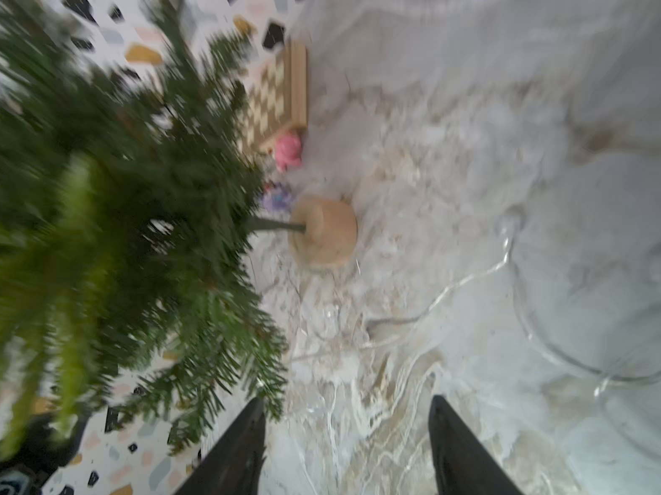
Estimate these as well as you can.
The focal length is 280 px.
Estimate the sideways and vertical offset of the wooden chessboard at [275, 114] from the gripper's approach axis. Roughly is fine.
11 centimetres to the left, 7 centimetres up
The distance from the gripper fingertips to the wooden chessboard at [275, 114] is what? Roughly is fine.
~42 centimetres
